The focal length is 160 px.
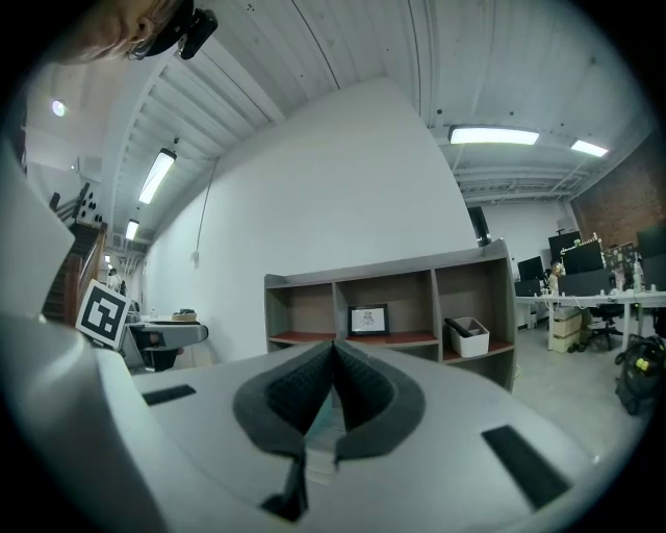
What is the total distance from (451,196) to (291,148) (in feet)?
3.308

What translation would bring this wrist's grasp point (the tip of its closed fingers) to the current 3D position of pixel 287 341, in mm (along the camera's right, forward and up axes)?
(-163, 434, -237)

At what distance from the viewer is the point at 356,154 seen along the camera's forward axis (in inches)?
28.62

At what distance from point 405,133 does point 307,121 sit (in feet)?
2.454

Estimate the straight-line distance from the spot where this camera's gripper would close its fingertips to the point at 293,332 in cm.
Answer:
62.9

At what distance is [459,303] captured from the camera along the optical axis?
45.6 cm

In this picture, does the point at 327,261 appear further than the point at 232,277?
No

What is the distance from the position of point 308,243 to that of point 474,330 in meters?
0.731

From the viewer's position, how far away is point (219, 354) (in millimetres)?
888

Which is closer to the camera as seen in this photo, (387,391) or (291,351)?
(387,391)

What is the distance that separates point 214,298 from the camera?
96.7 centimetres

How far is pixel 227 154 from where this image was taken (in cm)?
132.1

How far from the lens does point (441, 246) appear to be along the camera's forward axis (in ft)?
1.728

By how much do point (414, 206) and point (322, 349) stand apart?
0.670m

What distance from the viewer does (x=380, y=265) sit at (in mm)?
582

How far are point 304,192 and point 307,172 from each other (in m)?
0.139

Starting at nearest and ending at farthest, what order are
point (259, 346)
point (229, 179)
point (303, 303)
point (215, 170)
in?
point (303, 303)
point (259, 346)
point (229, 179)
point (215, 170)

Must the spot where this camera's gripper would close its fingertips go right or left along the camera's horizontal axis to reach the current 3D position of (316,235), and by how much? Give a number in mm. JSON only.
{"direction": "left", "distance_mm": 70}

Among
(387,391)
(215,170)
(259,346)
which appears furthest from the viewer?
(215,170)

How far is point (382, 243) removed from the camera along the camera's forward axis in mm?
613

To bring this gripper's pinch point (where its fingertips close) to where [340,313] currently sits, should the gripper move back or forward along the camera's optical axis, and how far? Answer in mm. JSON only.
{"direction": "forward", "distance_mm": 407}

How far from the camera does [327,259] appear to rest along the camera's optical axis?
2.260ft

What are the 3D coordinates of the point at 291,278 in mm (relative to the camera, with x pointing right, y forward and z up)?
(-193, 719, -65)

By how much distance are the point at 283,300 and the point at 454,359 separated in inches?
26.89

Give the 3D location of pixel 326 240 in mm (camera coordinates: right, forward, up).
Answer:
(-32, 706, 107)

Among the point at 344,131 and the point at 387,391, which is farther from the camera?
the point at 344,131

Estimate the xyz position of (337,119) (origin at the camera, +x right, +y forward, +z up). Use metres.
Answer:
(0.030, 0.829, 0.974)
